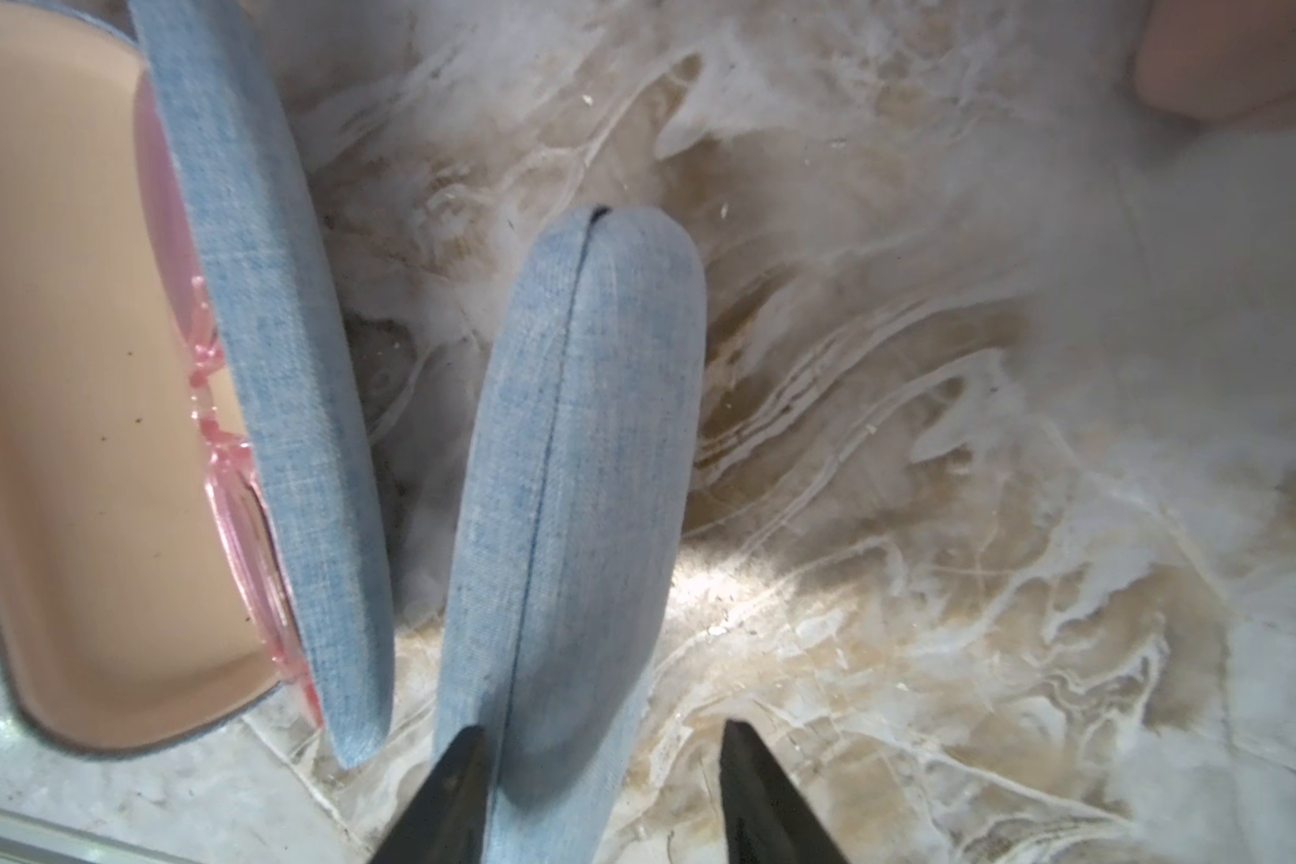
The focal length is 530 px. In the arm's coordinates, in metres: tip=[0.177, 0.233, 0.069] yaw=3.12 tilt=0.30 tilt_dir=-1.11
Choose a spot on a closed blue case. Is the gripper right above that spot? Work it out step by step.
Closed blue case: at (574, 472)
Going straight down, the gripper lands at: (612, 752)
Gap right in the image ≈ -0.005 m
Gap up in the image ≈ 0.050 m
Image right, in the arm's axes = (cos(yaw), sin(yaw)) = (cos(3.12), sin(3.12)) = (-1.000, 0.022)
Image up, in the arm's axes = (-sin(yaw), cos(yaw)) = (-0.022, -1.000)
Move = gap right × image right + gap up × image up = -0.005 × (-1.000, 0.022) + 0.050 × (-0.022, -1.000) = (0.004, -0.050) m
Target = tip + move = (0.177, 0.233) + (0.004, -0.050) = (0.181, 0.183) m
Distance to move = √(0.004² + (-0.050)²) = 0.050 m
Lined up (within 0.02 m)? 0.050 ≥ 0.02, so no
